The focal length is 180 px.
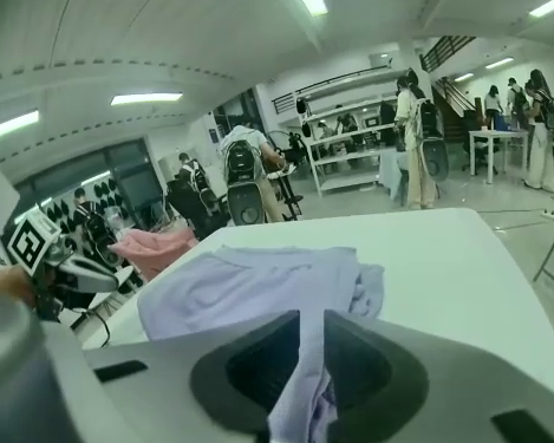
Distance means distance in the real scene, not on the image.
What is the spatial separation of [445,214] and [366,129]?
2824 mm

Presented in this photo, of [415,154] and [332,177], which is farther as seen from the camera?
[332,177]

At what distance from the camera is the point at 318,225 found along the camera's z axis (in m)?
0.438

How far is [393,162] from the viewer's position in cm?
168.1

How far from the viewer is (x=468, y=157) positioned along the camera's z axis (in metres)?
2.012

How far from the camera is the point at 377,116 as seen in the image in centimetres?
236.9

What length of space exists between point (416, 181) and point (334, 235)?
1.834 meters

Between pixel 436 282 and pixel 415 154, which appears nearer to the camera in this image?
pixel 436 282

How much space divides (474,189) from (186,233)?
3.700 meters

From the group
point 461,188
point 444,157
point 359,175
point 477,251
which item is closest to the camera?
point 477,251

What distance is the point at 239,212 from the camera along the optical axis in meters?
1.665

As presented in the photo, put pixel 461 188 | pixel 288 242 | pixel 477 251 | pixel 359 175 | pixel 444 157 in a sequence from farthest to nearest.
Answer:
pixel 359 175 > pixel 461 188 > pixel 444 157 > pixel 288 242 > pixel 477 251

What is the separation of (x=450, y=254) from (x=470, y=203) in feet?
7.329

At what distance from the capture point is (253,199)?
1640mm

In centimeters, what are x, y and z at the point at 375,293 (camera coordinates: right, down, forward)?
(12.2, 9.3, 19.4)

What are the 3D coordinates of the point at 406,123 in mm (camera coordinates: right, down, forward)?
(1280, -1034, 1393)

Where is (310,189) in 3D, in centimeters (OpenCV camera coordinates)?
(73.0, -72.3, 393.2)

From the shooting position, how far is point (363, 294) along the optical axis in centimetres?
19.9

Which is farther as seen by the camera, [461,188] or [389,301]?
[461,188]

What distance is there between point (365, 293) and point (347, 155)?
3.032 metres

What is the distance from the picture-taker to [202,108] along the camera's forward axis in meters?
3.956

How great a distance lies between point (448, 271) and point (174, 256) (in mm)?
1795

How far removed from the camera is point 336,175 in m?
3.671
